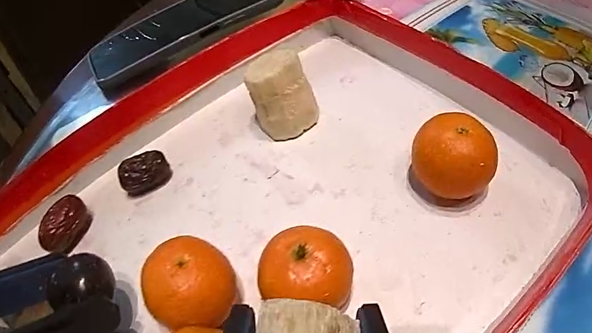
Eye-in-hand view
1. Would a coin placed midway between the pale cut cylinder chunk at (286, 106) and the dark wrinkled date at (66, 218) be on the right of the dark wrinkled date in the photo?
yes
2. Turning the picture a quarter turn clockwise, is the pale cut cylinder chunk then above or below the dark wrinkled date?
below
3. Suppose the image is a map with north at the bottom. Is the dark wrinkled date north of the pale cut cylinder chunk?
yes
